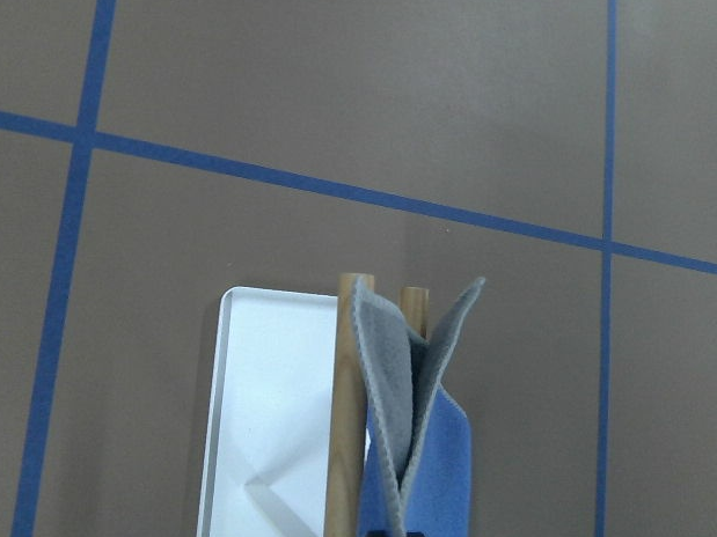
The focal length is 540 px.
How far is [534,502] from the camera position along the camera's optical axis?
404 mm

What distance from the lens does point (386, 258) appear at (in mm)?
375

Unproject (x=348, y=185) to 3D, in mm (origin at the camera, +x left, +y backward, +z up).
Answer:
(7, -368, 57)

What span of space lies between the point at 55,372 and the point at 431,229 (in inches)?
10.00

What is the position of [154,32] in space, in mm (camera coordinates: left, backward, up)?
(124, -328, 143)

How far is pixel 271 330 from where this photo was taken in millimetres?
336

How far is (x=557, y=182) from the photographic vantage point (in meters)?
0.444

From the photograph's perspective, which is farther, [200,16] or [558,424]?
[558,424]

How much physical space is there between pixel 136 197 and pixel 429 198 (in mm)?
198

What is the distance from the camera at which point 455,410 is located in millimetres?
220

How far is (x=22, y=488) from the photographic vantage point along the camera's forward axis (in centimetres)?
27.8

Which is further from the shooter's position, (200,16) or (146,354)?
(200,16)

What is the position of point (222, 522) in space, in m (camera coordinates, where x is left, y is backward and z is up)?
(0.079, -0.314, -0.149)

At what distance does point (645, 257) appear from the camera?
476mm

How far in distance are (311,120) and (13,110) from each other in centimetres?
17.2

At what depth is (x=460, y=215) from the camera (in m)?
0.402

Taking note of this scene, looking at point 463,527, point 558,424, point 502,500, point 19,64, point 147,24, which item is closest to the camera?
point 463,527

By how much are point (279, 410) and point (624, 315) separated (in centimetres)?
30.7

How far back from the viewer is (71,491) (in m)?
0.286

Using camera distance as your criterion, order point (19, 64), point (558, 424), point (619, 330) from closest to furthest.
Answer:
point (19, 64)
point (558, 424)
point (619, 330)

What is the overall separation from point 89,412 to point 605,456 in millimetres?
382

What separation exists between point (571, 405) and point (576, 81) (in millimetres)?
272

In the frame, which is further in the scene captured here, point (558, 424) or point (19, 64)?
point (558, 424)
